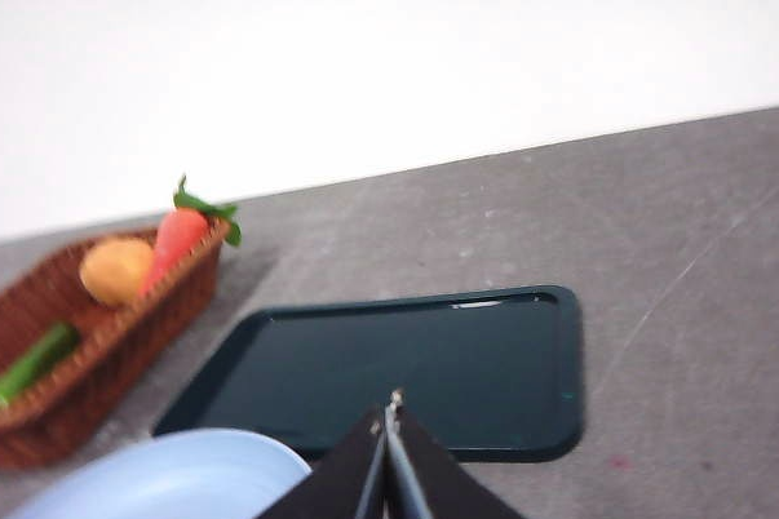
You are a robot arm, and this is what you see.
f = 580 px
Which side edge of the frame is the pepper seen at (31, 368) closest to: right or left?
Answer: left
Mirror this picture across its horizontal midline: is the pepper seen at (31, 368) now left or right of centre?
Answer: left
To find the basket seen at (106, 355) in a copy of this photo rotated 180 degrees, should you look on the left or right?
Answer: right
